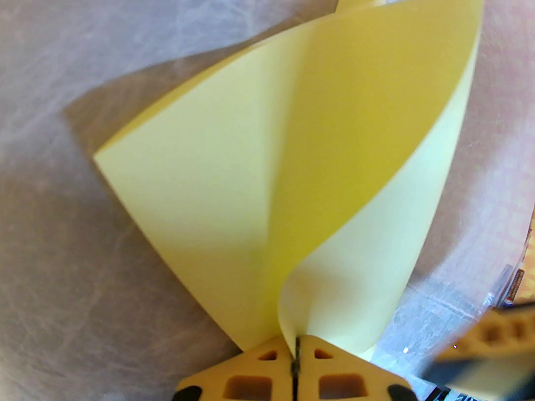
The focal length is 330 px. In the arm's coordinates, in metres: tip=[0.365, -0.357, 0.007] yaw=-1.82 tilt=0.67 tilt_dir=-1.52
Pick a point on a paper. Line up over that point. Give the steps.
Paper: pixel (284, 152)
Where the gripper would land: (267, 332)
Error right in the picture ~ -0.001 m
Error up in the picture ~ 0.056 m
Picture right, in the arm's axes = (cos(yaw), sin(yaw)) = (cos(-1.82), sin(-1.82)) = (-0.247, -0.969)
Picture up, in the arm's axes = (-sin(yaw), cos(yaw)) = (0.969, -0.247)
Move = error right * picture right + error up * picture up = -0.001 * (-0.247, -0.969) + 0.056 * (0.969, -0.247) = (0.055, -0.013) m
Goal = tip + move = (0.365, -0.357) + (0.055, -0.013) = (0.420, -0.370) m
Distance to move = sqrt(0.055**2 + (-0.013)**2) = 0.057 m
Lined up before moving (within 0.02 m)? 0.057 >= 0.02, so no
